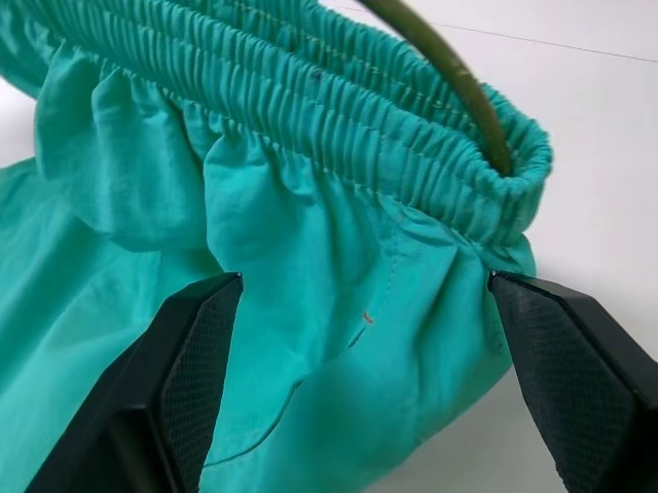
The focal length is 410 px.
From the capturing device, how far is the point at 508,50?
247 mm

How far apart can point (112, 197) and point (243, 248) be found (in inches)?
2.24

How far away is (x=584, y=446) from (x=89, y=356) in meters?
0.177

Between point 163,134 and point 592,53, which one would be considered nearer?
point 163,134

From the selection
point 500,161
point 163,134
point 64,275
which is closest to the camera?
point 500,161

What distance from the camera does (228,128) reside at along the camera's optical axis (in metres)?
0.121

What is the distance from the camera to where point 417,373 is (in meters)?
0.103

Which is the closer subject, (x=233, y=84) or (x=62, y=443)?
(x=62, y=443)

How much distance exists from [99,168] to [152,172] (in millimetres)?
23

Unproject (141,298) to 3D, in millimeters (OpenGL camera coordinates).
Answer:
(-81, -23, -180)

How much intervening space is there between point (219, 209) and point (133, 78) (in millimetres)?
52

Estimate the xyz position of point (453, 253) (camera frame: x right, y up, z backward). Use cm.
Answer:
(3.3, -0.2, -10.1)

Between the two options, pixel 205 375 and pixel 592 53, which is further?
pixel 592 53

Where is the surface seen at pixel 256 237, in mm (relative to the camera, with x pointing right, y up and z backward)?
(-21, 3, -129)

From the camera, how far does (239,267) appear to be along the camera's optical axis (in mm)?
135

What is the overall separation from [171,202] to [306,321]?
6.3 centimetres

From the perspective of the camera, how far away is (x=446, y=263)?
102 mm

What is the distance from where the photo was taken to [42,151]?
0.141 m

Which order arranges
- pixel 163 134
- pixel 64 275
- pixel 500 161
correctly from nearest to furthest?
pixel 500 161 → pixel 163 134 → pixel 64 275

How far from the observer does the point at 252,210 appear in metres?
0.123

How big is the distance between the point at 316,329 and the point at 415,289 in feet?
0.138

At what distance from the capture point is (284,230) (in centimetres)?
12.9

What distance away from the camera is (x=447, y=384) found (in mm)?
103
